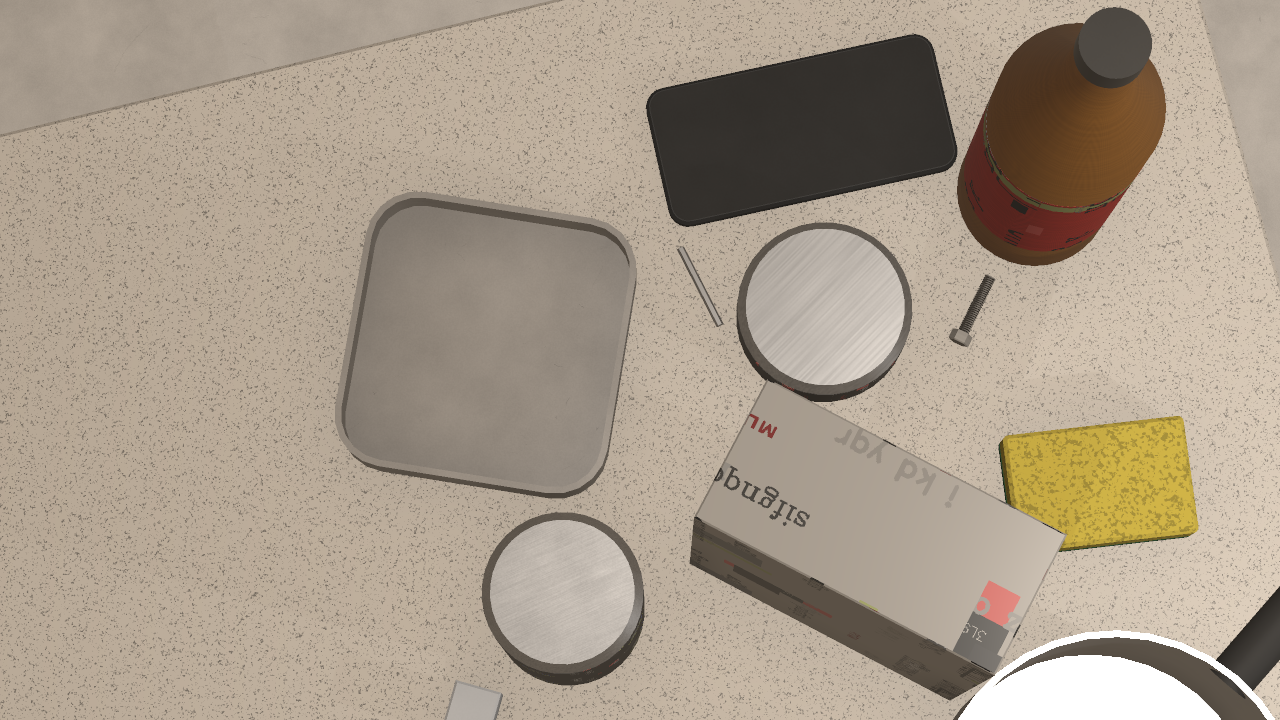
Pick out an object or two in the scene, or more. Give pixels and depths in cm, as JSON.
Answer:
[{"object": "phone", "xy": [801, 130], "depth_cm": 164.1}]

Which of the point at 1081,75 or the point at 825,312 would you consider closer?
the point at 1081,75

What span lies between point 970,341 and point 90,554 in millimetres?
445

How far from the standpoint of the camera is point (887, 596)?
4.566 feet

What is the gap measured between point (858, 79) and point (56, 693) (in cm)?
49.7

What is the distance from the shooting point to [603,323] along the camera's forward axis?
5.355 ft

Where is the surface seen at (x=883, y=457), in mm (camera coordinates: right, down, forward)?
(103, 41, 1401)

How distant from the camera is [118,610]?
1.615 metres

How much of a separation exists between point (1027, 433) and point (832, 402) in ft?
0.321

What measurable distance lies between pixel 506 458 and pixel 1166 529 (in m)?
0.323

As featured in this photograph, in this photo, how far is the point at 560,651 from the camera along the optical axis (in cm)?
150.1

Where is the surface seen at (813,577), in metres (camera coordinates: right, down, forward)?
(0.073, 0.092, 1.393)

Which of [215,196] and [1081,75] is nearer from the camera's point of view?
[1081,75]

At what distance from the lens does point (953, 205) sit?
1.643m

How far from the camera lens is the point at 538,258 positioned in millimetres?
1637

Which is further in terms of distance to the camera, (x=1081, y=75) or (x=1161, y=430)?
(x=1161, y=430)

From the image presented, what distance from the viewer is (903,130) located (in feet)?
5.382

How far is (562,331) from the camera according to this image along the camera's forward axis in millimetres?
1632
